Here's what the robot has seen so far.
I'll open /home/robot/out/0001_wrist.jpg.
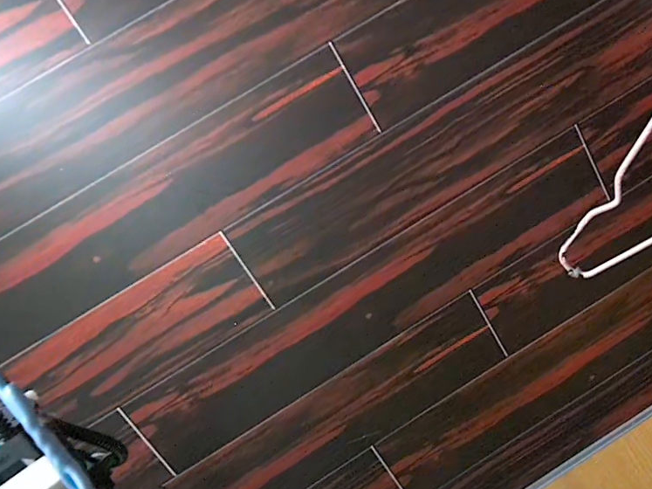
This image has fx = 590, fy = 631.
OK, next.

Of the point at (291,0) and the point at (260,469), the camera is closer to the point at (291,0).
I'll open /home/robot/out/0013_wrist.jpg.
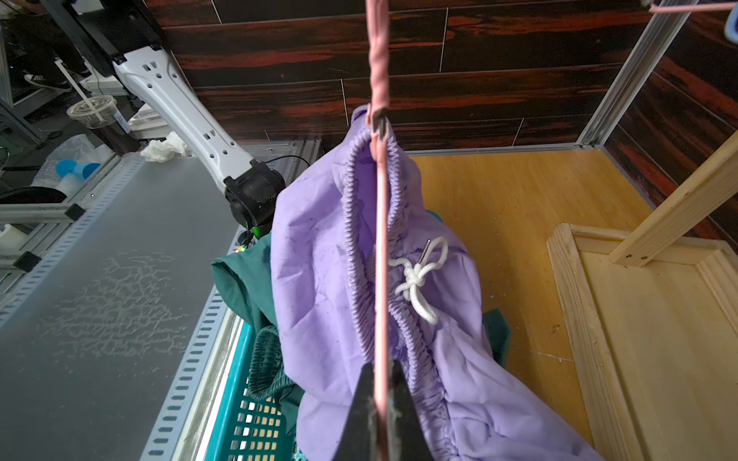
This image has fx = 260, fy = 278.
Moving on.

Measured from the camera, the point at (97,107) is 663 mm away.
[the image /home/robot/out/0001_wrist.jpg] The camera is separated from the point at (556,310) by 786 mm.
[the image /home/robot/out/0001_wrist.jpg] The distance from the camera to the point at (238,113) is 786 mm.
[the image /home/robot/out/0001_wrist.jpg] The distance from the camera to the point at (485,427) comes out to 831 mm.
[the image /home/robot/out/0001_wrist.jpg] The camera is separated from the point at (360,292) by 813 mm.
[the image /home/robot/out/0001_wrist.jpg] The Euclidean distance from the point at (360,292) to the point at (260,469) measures 276 mm.
